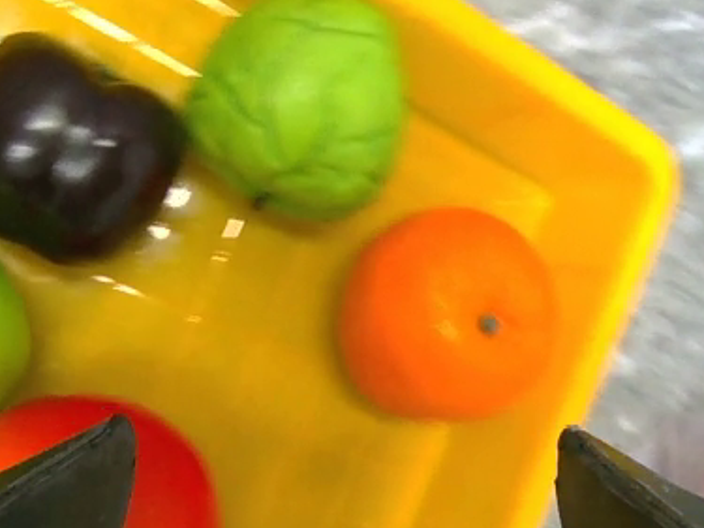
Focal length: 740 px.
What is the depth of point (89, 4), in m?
0.24
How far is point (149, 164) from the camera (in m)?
0.21
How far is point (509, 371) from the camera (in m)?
0.24
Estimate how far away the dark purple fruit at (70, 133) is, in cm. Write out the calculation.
True size ≈ 5.4 cm
Edge pixels: (13, 242), (103, 71)
Size in the image = sqrt((103 - 13)^2 + (242 - 71)^2) = 193 px
Depth = focal length * true size / size in the image = 740 * 5.4 / 193 = 20.7 cm
